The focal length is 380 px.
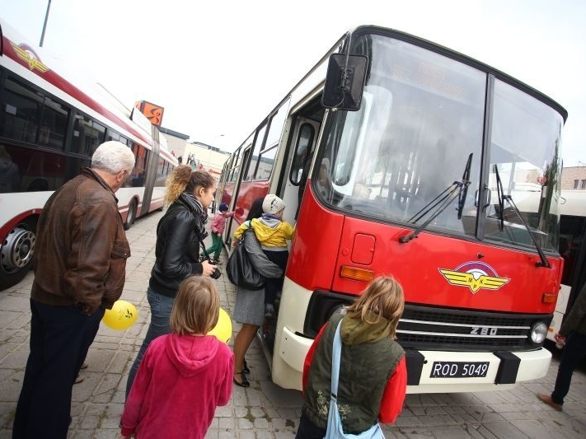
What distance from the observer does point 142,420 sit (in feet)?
5.93

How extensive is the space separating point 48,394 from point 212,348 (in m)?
1.06

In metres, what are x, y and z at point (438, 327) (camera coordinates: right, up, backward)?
(1.14, -0.84, -2.90)

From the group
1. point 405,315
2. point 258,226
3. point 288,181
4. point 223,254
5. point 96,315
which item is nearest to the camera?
point 96,315

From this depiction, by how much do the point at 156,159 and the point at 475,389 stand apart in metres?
13.2

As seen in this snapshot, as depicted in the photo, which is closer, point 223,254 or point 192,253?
point 192,253

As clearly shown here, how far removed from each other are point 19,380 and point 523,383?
222 inches

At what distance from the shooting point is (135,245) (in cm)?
894

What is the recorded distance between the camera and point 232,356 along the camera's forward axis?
1914 millimetres

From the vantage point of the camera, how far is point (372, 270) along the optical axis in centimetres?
265

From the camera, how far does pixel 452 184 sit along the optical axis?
293cm

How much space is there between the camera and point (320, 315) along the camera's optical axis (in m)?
2.67

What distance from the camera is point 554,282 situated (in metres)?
3.27

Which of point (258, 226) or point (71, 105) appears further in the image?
point (71, 105)

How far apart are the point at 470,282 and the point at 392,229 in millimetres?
812

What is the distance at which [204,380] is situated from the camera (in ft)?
5.89

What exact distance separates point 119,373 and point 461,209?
321cm

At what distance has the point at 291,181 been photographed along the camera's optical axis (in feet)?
15.4

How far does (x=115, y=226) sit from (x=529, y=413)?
4.55 m

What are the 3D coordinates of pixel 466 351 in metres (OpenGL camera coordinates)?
(1.39, -1.06, -2.98)

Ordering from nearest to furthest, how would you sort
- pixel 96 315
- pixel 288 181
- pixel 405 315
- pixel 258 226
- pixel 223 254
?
pixel 96 315, pixel 405 315, pixel 258 226, pixel 288 181, pixel 223 254

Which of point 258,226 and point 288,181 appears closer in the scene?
point 258,226

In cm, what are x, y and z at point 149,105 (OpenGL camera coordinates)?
(-894, 716, -2375)
